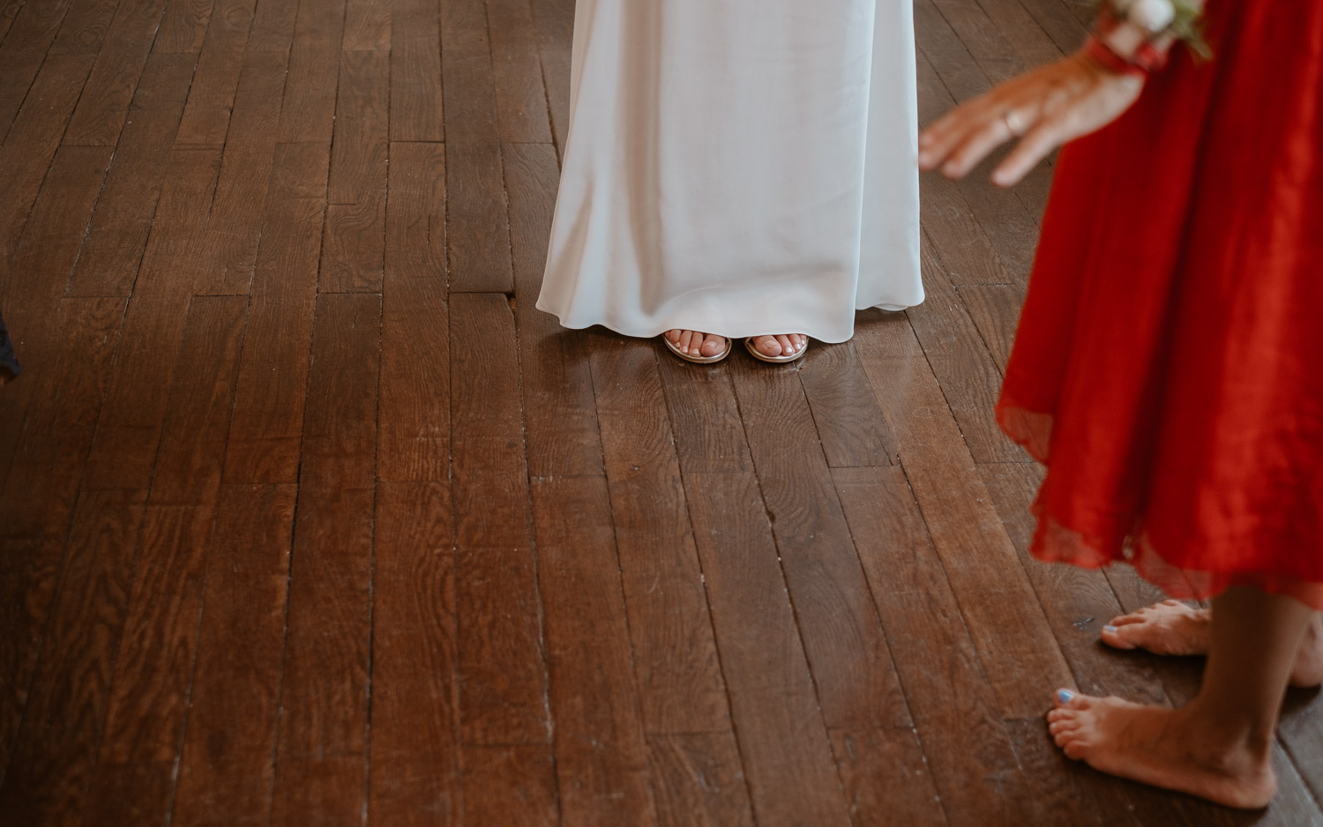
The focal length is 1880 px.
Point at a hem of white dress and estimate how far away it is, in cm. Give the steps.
Pixel: (714, 328)
Edge pixels: (537, 307), (908, 307)
Span in pixels = 908 - 537 = 371 px
Physical span ≈ 52.0 cm
Depth = focal length × physical span / span in pixels = 1880 × 52.0 / 371 = 263.5 cm
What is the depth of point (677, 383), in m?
2.552
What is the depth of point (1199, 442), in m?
1.740
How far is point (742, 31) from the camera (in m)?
2.395
